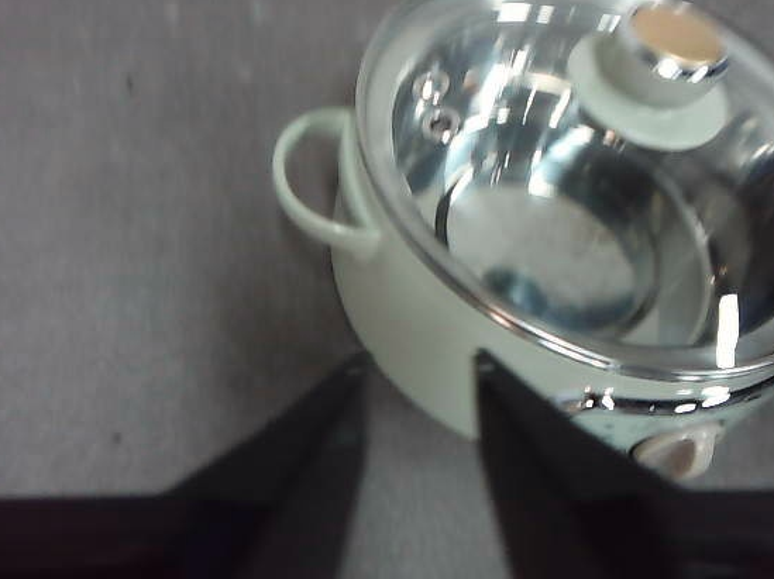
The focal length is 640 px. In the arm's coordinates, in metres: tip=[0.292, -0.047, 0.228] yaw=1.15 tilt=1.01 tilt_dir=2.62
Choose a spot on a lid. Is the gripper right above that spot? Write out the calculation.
Lid: at (604, 169)
Where the gripper would land: (350, 570)
Error right in the picture ≈ 0.138 m
Error up in the picture ≈ 0.215 m
Picture right, in the arm's axes = (cos(yaw), sin(yaw)) = (cos(1.15), sin(1.15)) = (0.408, 0.913)
Picture up, in the arm's axes = (-sin(yaw), cos(yaw)) = (-0.913, 0.408)
Move = error right * picture right + error up * picture up = 0.138 * (0.408, 0.913) + 0.215 * (-0.913, 0.408) = (-0.140, 0.214) m
Target = tip + move = (0.292, -0.047) + (-0.140, 0.214) = (0.152, 0.167) m
Length of the move = sqrt((-0.140)^2 + 0.214^2) = 0.256 m
Lined up (within 0.02 m)? 0.256 >= 0.02, so no
